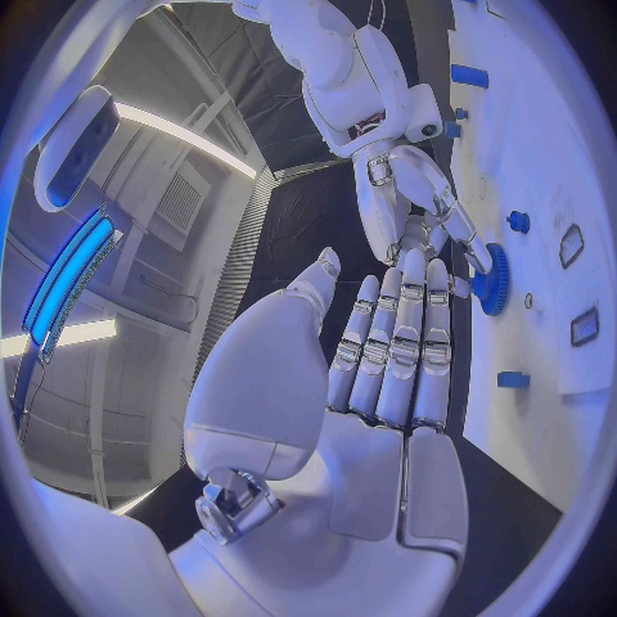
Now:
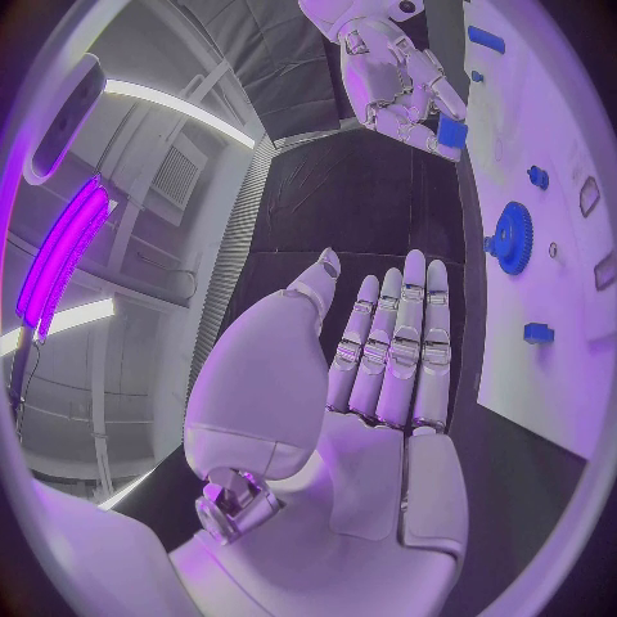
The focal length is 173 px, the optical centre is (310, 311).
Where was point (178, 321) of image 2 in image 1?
[178, 346]
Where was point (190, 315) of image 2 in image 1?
[191, 340]
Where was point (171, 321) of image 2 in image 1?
[172, 345]
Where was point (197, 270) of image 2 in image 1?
[198, 295]
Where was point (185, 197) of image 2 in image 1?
[189, 223]
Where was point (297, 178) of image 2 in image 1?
[296, 208]
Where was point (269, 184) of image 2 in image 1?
[269, 214]
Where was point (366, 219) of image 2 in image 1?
[362, 248]
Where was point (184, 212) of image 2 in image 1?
[187, 238]
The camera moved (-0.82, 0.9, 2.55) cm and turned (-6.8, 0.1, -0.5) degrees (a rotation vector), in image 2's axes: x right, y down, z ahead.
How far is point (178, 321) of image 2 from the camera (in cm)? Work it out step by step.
In image 1: (178, 346)
Lens distortion: too large to triangulate
Depth by eye ≈ 152.8 cm
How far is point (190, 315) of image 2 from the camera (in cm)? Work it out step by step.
In image 1: (191, 340)
Lens distortion: too large to triangulate
Depth by eye ≈ 155.2 cm
